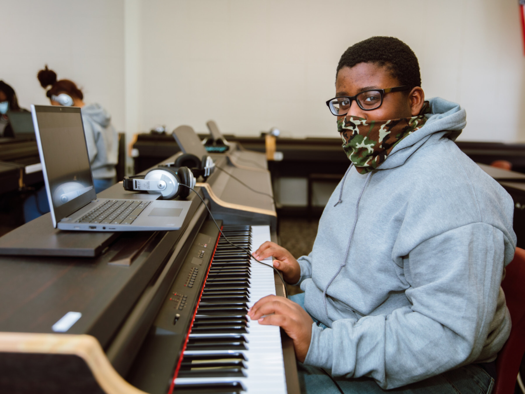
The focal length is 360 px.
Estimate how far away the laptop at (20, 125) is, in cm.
224.2
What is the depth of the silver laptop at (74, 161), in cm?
84.8
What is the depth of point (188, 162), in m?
1.70
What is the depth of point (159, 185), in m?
1.22
